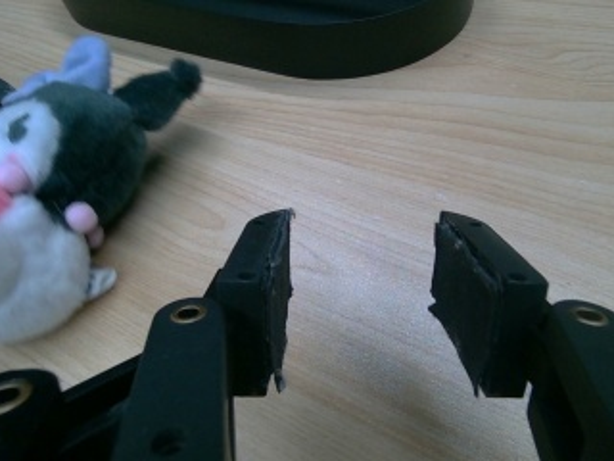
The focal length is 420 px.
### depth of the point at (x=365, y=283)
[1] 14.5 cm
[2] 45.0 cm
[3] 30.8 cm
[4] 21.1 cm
[1]

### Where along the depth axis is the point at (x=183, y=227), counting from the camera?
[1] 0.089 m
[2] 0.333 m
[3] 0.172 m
[3]

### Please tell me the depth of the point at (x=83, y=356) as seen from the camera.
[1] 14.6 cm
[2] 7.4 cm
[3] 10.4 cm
[1]

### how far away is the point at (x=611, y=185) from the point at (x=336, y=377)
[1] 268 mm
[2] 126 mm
[2]

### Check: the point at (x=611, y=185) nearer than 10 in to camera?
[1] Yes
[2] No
[1]

